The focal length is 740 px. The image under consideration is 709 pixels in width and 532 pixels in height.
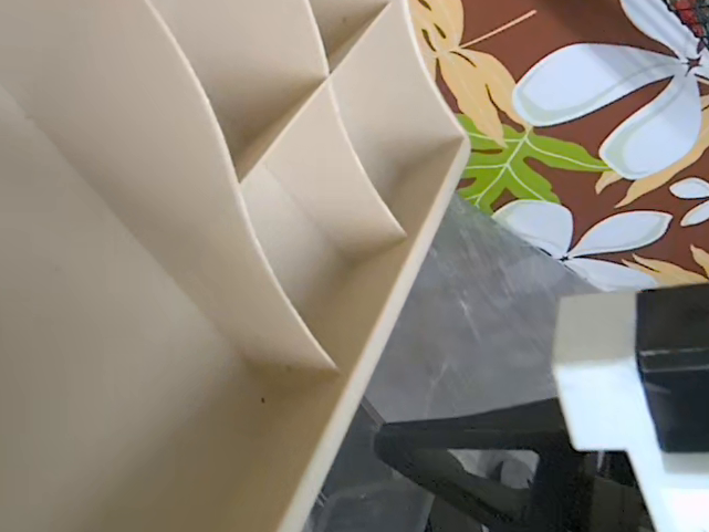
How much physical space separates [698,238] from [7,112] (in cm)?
79.3

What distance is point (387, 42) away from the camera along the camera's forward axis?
0.795 ft

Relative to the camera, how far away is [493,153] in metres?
0.739

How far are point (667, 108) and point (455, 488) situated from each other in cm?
49.7

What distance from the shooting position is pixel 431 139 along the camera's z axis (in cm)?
25.7

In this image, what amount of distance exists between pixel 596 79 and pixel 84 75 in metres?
0.567

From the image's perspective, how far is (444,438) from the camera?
0.293 metres

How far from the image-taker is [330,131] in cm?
22.9

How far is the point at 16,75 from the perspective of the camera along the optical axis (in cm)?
17.9

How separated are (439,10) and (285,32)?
16.65 inches

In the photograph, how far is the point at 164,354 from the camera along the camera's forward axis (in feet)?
0.645

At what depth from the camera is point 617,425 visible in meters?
0.202

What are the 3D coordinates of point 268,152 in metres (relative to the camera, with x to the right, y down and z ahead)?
(-0.026, -0.031, 0.213)

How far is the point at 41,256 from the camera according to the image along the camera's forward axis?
0.180 m

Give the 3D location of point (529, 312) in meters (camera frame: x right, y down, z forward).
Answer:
(0.161, 0.039, 0.759)

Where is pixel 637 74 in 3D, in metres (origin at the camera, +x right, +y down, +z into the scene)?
(0.231, -0.153, 0.661)
